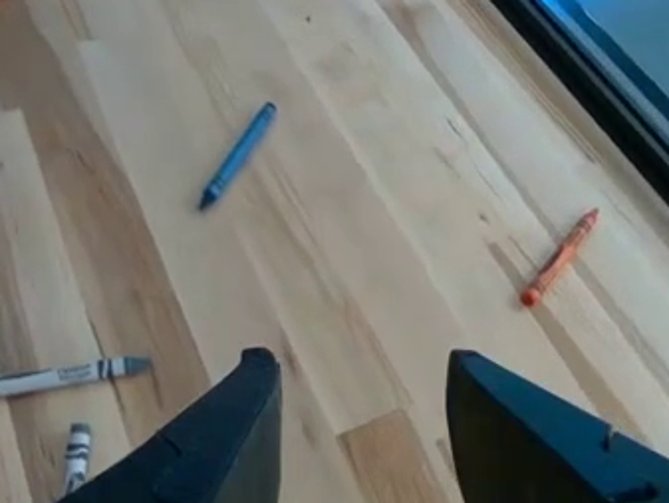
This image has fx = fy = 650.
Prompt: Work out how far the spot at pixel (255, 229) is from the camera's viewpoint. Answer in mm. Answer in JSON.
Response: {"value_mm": 360}

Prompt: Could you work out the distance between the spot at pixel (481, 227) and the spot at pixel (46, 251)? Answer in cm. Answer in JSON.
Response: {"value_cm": 24.6}

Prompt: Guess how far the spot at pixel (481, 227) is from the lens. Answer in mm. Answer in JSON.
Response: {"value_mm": 391}

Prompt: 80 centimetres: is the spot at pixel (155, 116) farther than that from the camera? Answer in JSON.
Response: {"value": false}

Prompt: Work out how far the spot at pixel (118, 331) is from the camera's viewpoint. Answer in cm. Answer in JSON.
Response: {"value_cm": 31.1}

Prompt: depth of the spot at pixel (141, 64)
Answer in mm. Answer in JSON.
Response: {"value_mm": 414}

